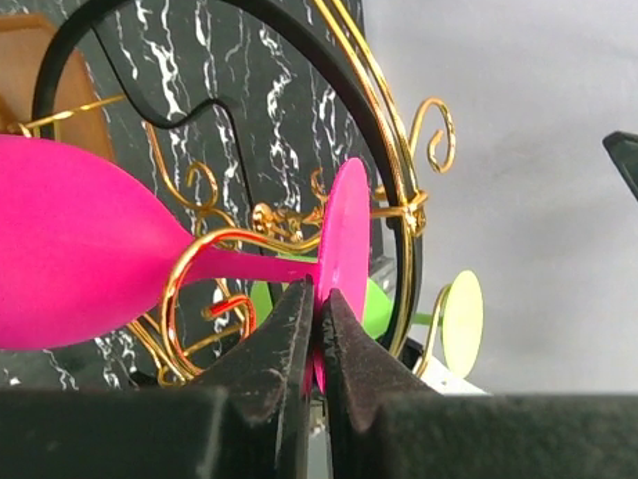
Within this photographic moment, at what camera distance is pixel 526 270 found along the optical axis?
0.800 m

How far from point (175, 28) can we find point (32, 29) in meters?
0.146

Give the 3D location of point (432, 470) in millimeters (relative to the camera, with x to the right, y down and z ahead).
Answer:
(6, 13, 30)

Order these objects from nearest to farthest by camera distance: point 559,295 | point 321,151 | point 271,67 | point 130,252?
point 130,252 → point 271,67 → point 321,151 → point 559,295

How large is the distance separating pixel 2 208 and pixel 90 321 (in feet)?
0.143

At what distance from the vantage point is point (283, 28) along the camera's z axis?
0.777ft

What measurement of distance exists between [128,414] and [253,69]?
591 mm

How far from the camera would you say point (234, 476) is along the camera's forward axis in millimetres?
45

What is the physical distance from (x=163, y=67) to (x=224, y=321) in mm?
260

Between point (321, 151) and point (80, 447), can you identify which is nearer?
point (80, 447)

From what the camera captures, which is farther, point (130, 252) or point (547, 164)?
point (547, 164)

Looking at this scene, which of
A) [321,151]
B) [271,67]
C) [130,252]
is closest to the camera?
[130,252]

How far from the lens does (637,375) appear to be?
0.757 metres

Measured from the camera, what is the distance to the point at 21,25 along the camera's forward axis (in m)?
0.364

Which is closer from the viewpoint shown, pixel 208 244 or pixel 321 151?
pixel 208 244

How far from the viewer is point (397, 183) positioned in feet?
0.777

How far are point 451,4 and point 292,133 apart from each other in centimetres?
31.0

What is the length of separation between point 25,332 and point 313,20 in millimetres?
598

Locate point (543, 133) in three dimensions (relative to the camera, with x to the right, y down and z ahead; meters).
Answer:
(0.306, -0.145, 0.732)

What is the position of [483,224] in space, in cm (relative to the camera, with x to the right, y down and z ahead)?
(24.9, -2.2, 81.8)

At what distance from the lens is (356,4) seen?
76.3cm

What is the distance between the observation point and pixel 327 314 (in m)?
0.120

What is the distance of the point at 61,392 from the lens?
1.34 inches
